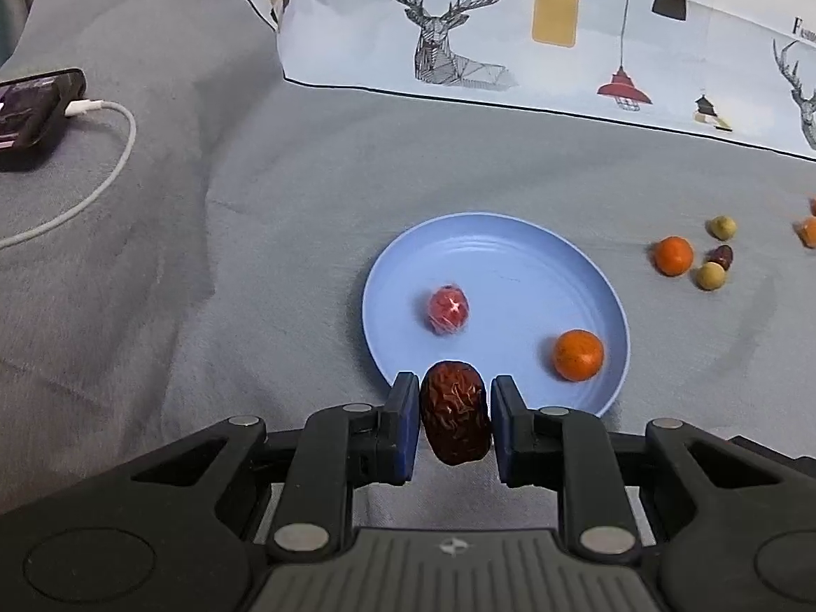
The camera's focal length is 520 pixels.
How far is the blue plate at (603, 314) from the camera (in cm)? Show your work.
Actual size ≈ 19.8 cm
Edge pixels: (364, 284), (628, 330)
Apparent size = √((628 − 364)² + (330 − 284)²) = 268 px
Distance from the camera = focal length × actual size ÷ apparent size = 520 × 19.8 ÷ 268 = 38.4 cm
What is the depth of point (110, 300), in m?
0.230
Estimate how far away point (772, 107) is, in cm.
68.0
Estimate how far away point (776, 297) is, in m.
0.456
